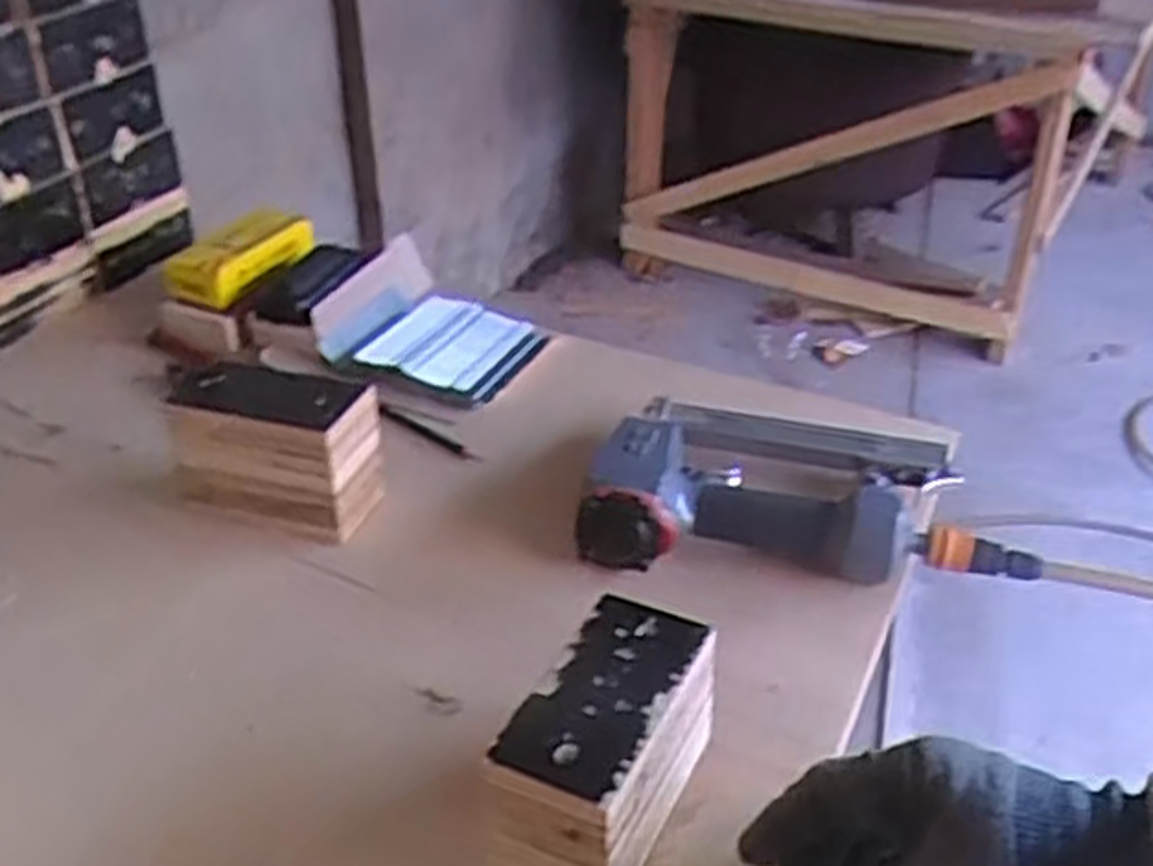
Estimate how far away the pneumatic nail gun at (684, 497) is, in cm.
71.6
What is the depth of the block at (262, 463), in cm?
72.4
